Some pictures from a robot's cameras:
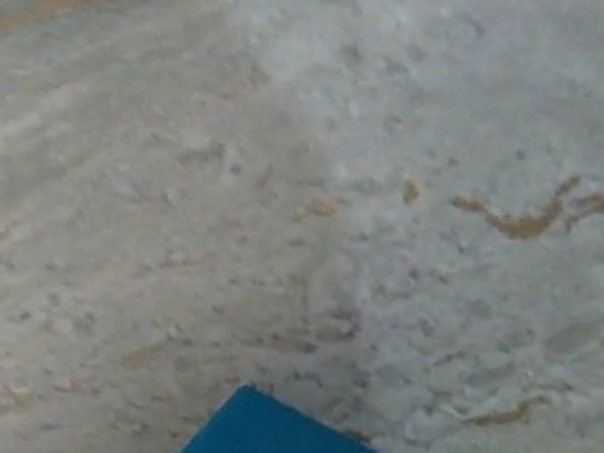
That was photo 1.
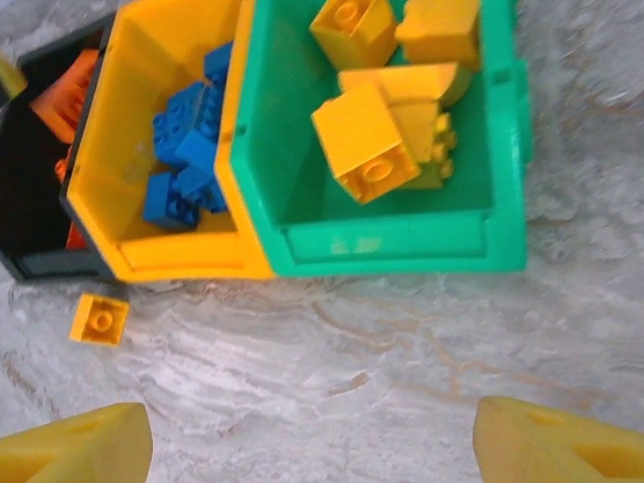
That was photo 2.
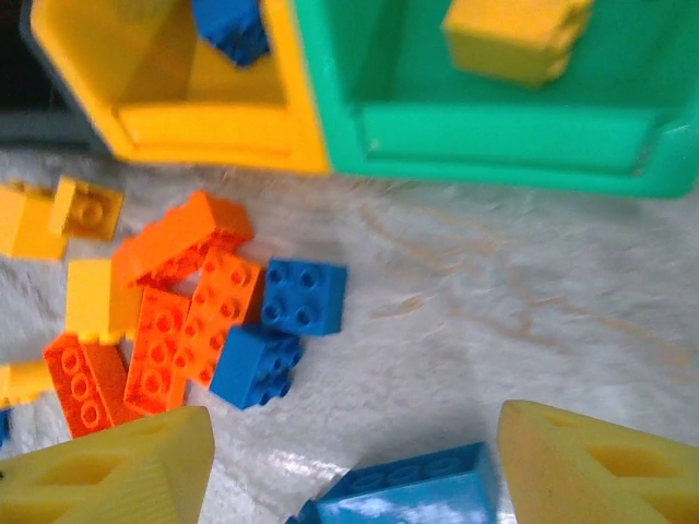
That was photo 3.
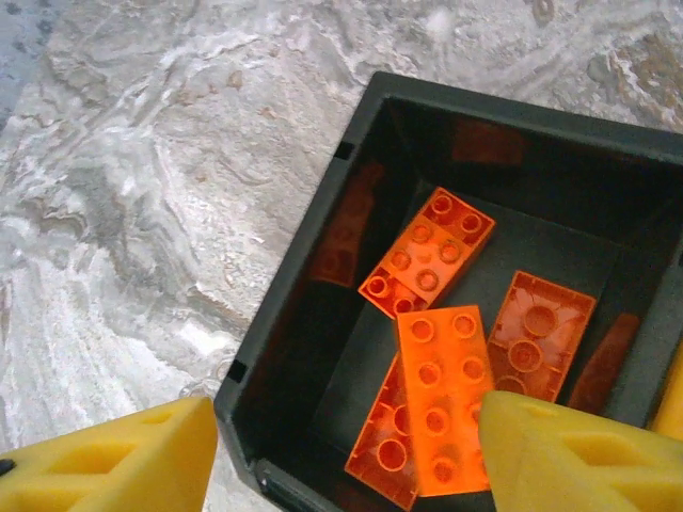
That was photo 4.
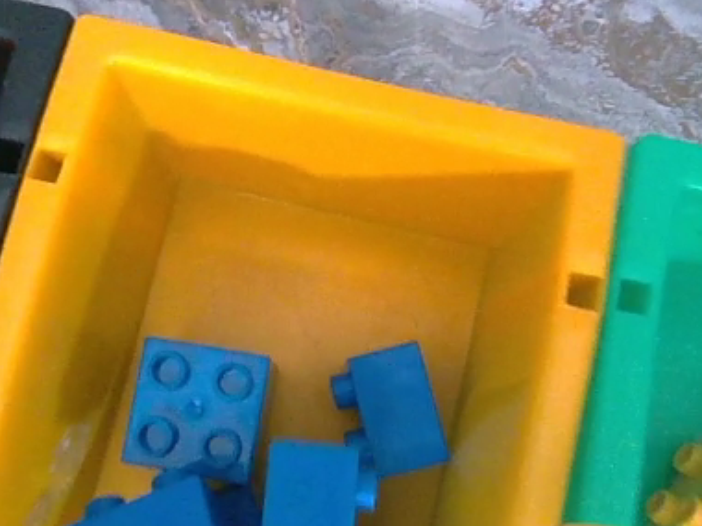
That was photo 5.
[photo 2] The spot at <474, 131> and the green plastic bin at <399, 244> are 0.085 m apart.
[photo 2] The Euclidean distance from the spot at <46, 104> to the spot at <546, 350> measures 0.366 m.
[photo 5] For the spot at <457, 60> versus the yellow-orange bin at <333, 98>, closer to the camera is the yellow-orange bin at <333, 98>.
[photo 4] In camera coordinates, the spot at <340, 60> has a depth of 0.265 m.
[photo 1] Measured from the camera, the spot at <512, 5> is 0.086 m away.
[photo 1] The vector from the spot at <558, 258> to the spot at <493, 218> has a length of 0.008 m.
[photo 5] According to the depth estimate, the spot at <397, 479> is 0.209 m from the camera.
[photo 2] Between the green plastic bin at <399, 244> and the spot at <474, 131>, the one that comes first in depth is the green plastic bin at <399, 244>.
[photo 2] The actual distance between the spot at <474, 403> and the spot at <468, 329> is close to 0.033 m.
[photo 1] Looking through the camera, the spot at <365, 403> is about 0.093 m away.
